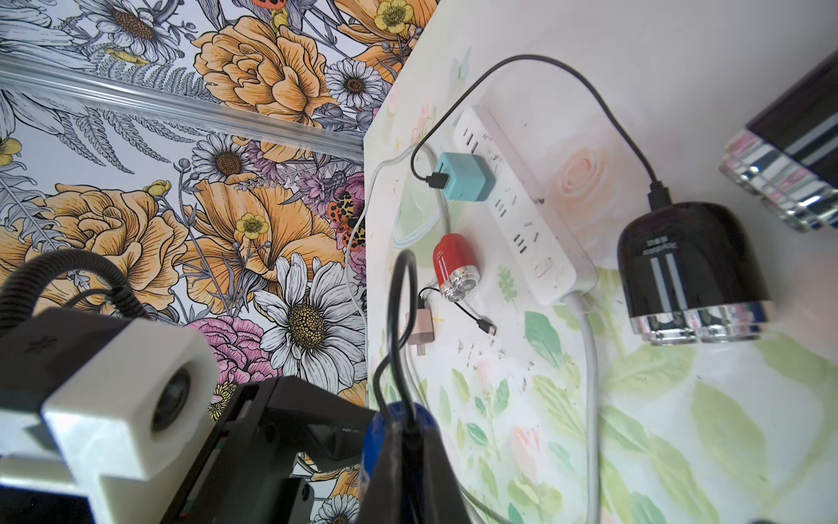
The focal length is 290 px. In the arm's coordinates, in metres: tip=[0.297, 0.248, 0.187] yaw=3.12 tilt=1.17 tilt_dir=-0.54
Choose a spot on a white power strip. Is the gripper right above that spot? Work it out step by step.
White power strip: at (548, 253)
Where the gripper would land: (682, 369)
Gap right in the picture ≈ -0.072 m
Gap up in the picture ≈ 0.067 m
Picture right, in the arm's axes = (cos(yaw), sin(yaw)) = (cos(3.12), sin(3.12)) = (-1.000, 0.022)
Picture up, in the arm's axes = (-sin(yaw), cos(yaw)) = (-0.022, -1.000)
Move = gap right · picture right + gap up · picture up = -0.072 · (-1.000, 0.022) + 0.067 · (-0.022, -1.000) = (0.071, -0.069) m
Goal = tip + move = (0.297, 0.248) + (0.071, -0.069) = (0.368, 0.179) m
Distance to move = √(0.071² + (-0.069)²) = 0.099 m
Lined up (within 0.02 m)? 0.099 ≥ 0.02, so no
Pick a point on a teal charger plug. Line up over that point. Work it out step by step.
Teal charger plug: at (469, 184)
Where the gripper would land: (682, 369)
Gap right in the picture ≈ -0.135 m
Gap up in the picture ≈ 0.130 m
Picture right, in the arm's axes = (cos(yaw), sin(yaw)) = (cos(3.12), sin(3.12)) = (-1.000, 0.022)
Picture up, in the arm's axes = (-sin(yaw), cos(yaw)) = (-0.022, -1.000)
Move = gap right · picture right + gap up · picture up = -0.135 · (-1.000, 0.022) + 0.130 · (-0.022, -1.000) = (0.132, -0.133) m
Goal = tip + move = (0.297, 0.248) + (0.132, -0.133) = (0.429, 0.115) m
Distance to move = √(0.132² + (-0.133)²) = 0.187 m
Lined up already (within 0.02 m)? 0.187 ≥ 0.02, so no
